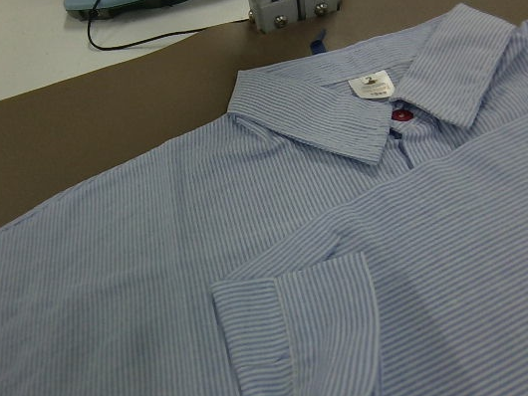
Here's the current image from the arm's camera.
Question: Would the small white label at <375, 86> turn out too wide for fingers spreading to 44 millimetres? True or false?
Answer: False

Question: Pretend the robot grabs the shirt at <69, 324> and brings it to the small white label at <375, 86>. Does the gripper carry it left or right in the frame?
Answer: Right

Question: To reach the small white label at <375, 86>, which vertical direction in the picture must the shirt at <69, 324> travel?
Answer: Up

